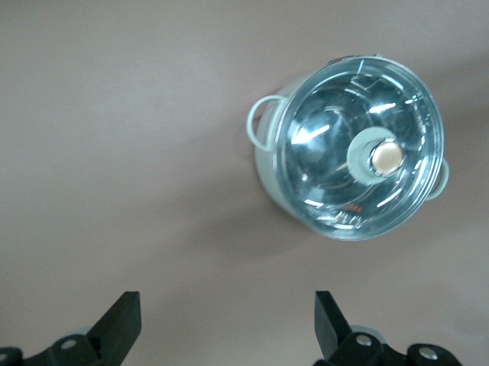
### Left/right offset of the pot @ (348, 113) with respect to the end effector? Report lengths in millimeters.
My estimate is 158 millimeters to the right.

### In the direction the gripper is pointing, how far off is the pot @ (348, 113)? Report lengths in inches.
11.0 inches.

